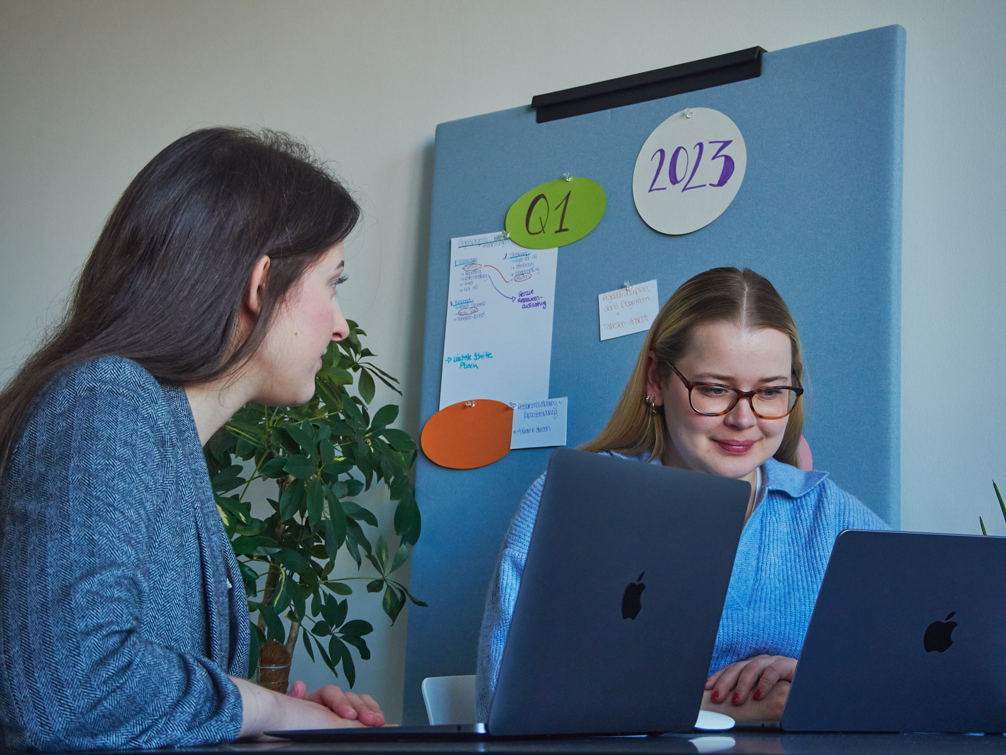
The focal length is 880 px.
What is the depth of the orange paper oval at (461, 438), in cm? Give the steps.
Opposite edges: (420, 435), (511, 435)
Physical size ≈ 20.7 cm
Size in pixels = 511 - 420 = 91 px
Depth = focal length × physical size / size in pixels = 880 × 20.7 / 91 = 200.2 cm
